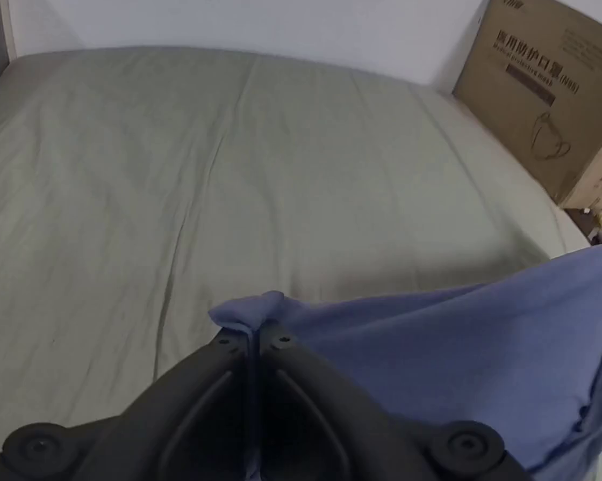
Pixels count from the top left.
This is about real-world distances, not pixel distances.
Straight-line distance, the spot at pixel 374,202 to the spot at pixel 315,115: 24 centimetres.
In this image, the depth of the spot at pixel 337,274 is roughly 33 centimetres.
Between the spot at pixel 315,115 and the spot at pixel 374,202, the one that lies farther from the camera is the spot at pixel 315,115.
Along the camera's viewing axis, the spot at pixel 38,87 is 42 centimetres out.
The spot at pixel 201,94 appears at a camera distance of 51 centimetres.
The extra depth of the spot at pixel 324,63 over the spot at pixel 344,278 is 47 centimetres.
